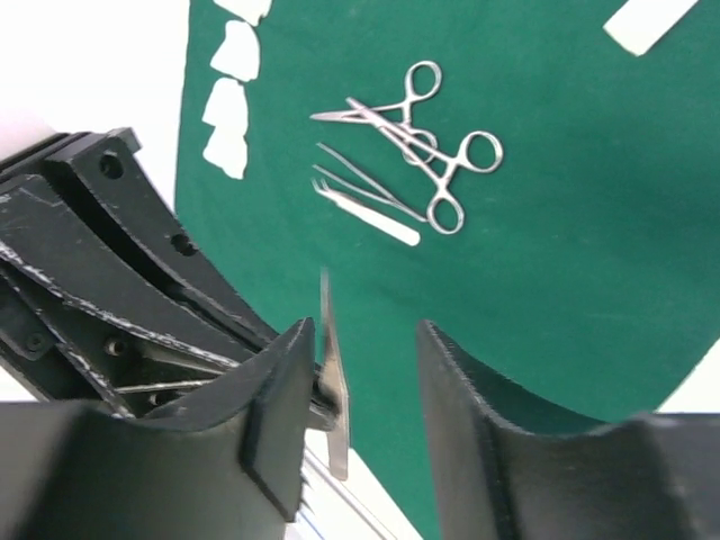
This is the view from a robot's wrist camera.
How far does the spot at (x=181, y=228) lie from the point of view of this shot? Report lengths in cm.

15.4 cm

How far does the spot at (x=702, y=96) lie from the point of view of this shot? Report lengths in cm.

19.0 cm

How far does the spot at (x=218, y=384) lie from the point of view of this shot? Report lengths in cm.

9.0 cm

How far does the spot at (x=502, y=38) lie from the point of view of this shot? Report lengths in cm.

25.2 cm

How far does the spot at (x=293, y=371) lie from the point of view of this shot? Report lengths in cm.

10.3 cm

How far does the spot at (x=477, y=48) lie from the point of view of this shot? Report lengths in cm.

26.3 cm

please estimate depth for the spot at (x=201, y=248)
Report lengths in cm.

60.5 cm

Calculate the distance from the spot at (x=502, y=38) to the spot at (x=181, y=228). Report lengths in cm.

21.0 cm

